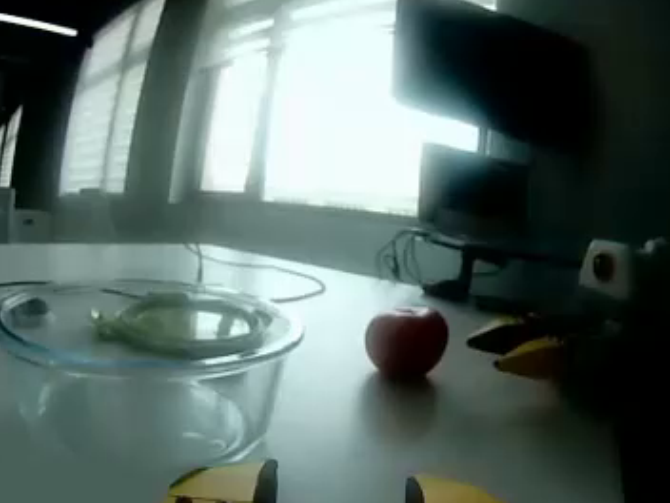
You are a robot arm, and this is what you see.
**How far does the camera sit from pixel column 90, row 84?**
337.9 centimetres.

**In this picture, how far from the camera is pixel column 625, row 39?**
93.0 centimetres.

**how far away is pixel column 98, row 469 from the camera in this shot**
13.9 centimetres.

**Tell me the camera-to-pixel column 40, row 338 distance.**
27.3 centimetres.

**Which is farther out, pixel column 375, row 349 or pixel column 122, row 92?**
Pixel column 122, row 92.

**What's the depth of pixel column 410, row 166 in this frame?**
152.7 centimetres.

